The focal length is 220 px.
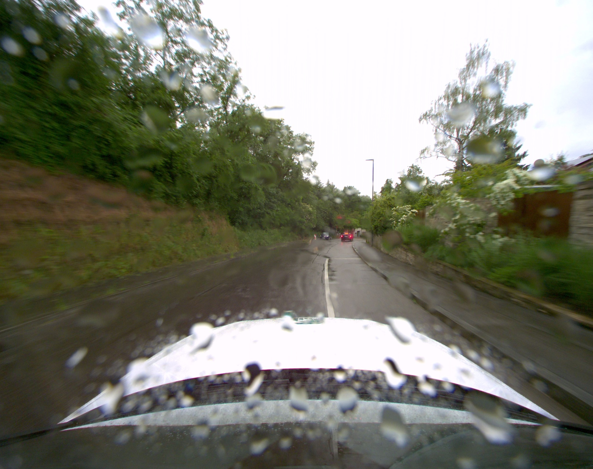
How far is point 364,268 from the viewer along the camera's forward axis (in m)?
9.38

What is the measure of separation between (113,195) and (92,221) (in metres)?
1.62

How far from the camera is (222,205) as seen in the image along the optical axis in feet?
54.9

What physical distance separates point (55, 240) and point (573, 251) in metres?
11.4

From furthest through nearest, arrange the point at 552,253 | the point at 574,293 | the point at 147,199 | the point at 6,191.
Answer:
the point at 147,199 → the point at 6,191 → the point at 552,253 → the point at 574,293

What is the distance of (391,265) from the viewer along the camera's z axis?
9.38 metres

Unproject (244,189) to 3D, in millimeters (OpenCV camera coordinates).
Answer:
(-4504, -3477, 17861)

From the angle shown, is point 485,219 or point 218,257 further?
point 218,257

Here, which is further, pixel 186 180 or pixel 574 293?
pixel 186 180

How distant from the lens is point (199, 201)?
44.3 feet

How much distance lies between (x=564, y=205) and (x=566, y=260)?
2039 mm

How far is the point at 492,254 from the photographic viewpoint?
5614mm

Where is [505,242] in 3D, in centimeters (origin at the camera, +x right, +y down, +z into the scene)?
(585, 25, 633)

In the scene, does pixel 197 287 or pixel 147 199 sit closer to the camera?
pixel 147 199

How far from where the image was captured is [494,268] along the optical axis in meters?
5.18

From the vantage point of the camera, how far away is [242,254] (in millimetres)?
13742

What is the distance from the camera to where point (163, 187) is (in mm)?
10324

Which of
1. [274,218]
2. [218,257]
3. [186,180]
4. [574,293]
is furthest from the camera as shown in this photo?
[274,218]

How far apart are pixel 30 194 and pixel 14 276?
7.57ft

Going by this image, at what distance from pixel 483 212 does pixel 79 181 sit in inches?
523

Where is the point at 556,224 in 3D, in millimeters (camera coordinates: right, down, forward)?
(5984, -191, 5195)

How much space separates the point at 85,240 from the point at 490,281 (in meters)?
10.8

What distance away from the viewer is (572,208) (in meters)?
4.67
